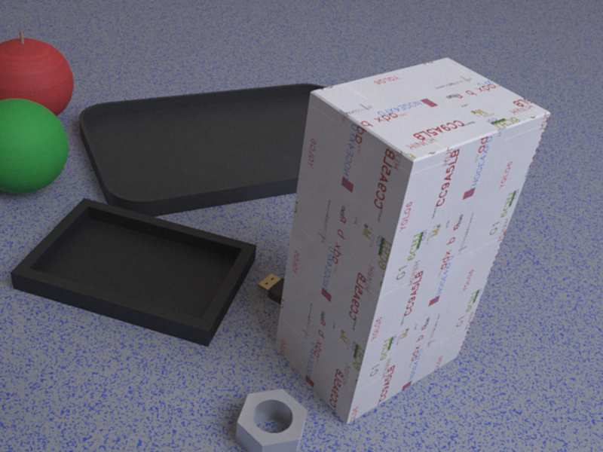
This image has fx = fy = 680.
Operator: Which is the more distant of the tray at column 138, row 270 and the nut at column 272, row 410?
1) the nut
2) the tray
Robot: 2
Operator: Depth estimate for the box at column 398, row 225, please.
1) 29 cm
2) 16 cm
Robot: 1
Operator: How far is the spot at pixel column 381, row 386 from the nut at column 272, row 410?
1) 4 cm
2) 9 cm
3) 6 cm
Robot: 3
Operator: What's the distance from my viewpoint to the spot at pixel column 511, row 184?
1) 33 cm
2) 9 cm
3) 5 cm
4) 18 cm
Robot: 1
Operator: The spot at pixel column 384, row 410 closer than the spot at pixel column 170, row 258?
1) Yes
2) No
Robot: 1
